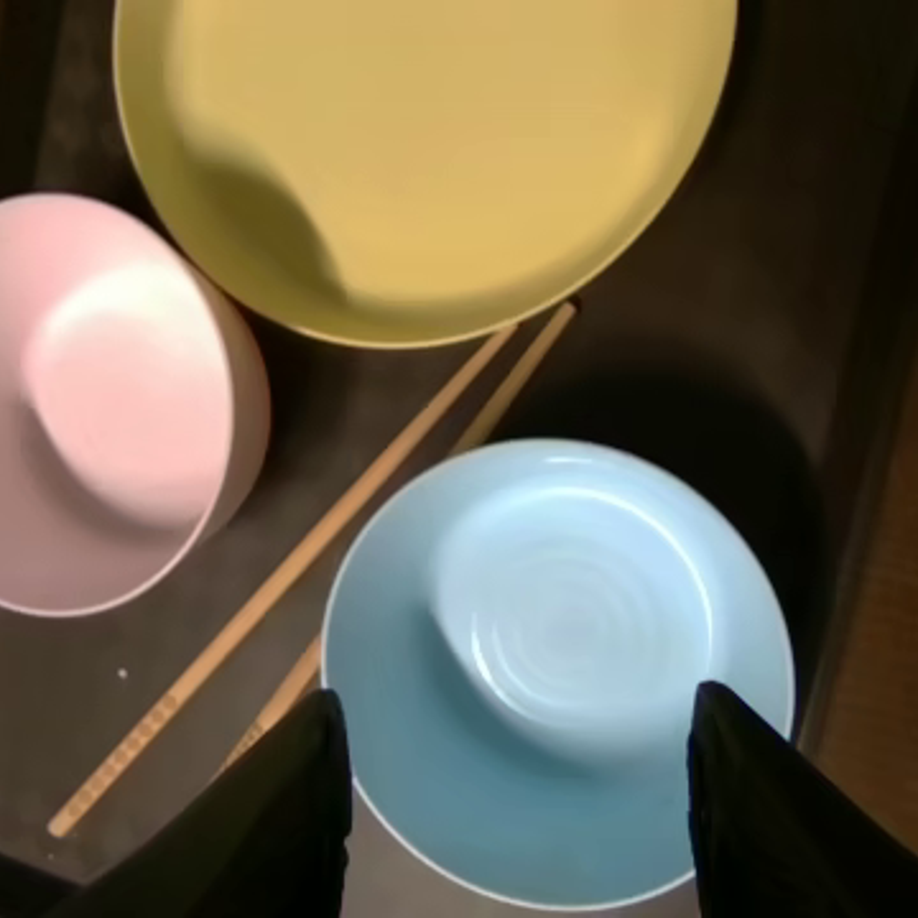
1. Sideways, where's the black tray near [722, 368] compared to the fingertips?
right: 6.3 cm
2. Sideways, where's the light blue bowl near [552, 587] compared to the fingertips?
right: 1.4 cm
3. I'd like the distance from the camera to the light blue bowl near [552, 587].
25.3 cm
4. Along the gripper's pointing direction, how far is the fingertip plane from the black tray near [722, 368]?
15.9 cm
